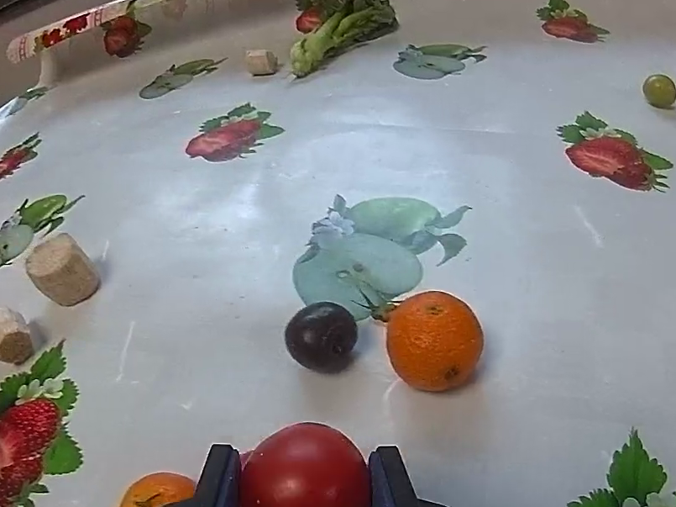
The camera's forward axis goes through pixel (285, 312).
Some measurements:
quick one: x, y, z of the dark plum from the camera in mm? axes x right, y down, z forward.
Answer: (8, 3, 198)
